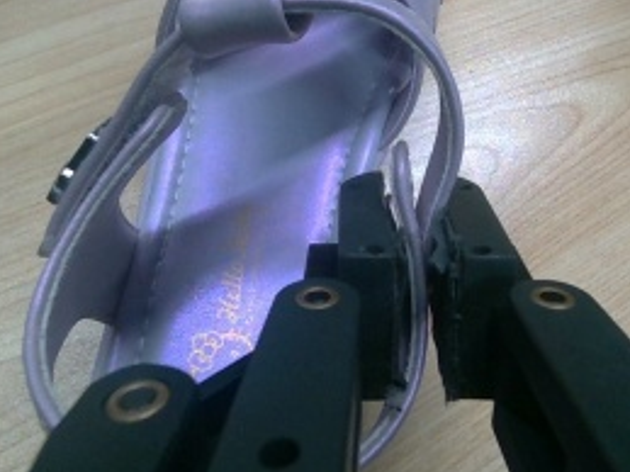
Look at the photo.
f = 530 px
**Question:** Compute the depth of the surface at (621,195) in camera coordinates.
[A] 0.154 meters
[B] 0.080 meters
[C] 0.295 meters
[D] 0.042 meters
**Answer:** [A] 0.154 meters

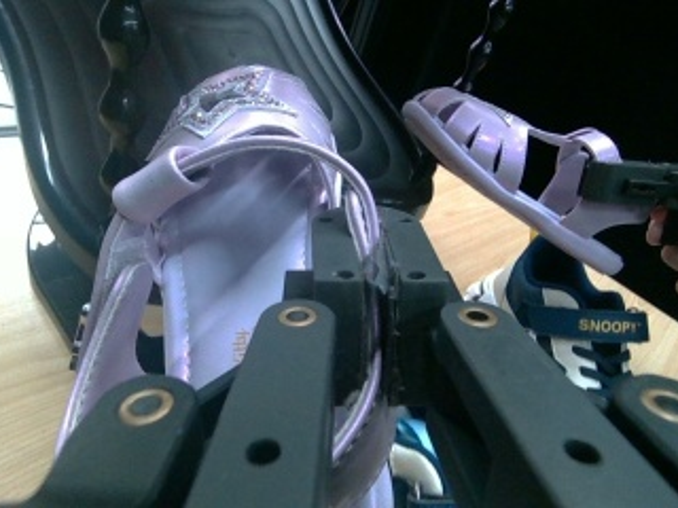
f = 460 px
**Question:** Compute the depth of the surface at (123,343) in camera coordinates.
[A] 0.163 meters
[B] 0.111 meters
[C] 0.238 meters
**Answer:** [B] 0.111 meters

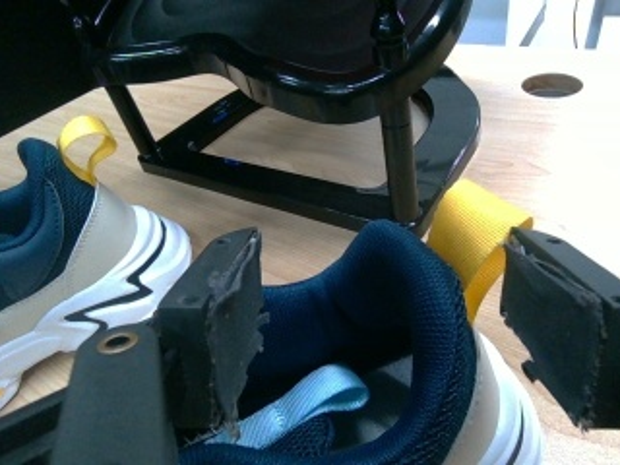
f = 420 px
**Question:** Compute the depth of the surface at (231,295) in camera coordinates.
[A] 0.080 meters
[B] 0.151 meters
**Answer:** [A] 0.080 meters

